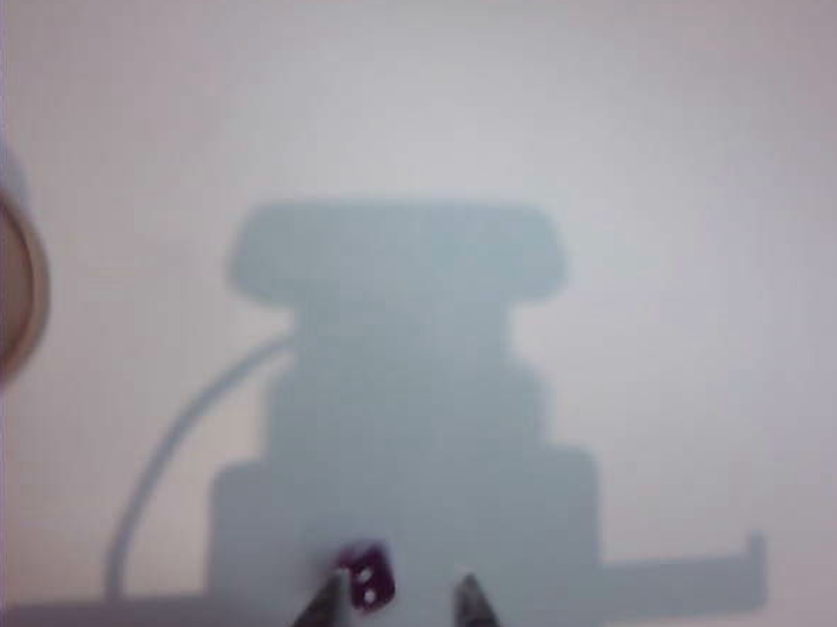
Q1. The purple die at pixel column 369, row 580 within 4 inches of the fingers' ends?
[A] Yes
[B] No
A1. [A]

